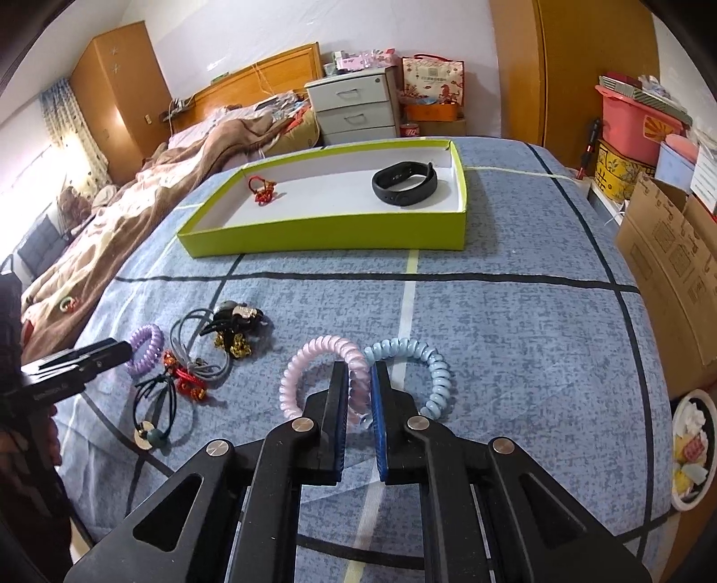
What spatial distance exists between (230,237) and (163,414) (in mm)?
157

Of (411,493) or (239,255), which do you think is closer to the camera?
(411,493)

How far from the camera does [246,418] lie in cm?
13.6

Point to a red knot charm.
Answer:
(262,188)

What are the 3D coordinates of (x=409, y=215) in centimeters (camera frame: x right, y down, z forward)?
(3.4, -5.6, 17.1)

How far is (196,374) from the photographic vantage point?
0.492 feet

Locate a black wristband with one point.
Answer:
[405,183]

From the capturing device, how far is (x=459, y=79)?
1.034 meters

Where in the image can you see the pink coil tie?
(314,371)

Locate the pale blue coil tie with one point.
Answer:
(434, 370)

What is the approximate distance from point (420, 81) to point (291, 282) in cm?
153.9

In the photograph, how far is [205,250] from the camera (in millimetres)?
245

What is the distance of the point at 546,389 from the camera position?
0.110 metres

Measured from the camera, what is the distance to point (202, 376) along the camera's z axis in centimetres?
15.1

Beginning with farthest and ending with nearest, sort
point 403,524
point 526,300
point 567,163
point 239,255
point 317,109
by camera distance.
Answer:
point 317,109
point 567,163
point 239,255
point 526,300
point 403,524

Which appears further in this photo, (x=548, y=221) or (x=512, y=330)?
(x=548, y=221)

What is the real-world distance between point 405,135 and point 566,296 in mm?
1428

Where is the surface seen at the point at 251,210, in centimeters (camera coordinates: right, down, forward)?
(-12.2, -10.5, 29.2)

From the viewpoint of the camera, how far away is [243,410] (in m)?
0.140

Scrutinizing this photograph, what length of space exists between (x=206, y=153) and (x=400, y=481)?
0.973 metres

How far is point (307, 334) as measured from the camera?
0.165 metres
